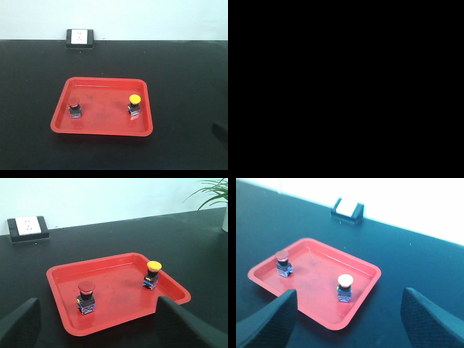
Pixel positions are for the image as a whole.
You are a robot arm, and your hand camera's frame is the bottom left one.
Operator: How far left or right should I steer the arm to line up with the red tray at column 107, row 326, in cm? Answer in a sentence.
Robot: For the fingers to line up with the red tray at column 107, row 326, the hand should shift 1.7 centimetres to the right.
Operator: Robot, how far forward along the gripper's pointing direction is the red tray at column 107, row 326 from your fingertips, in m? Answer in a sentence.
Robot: To be level with the red tray at column 107, row 326, the gripper must still advance 0.216 metres.
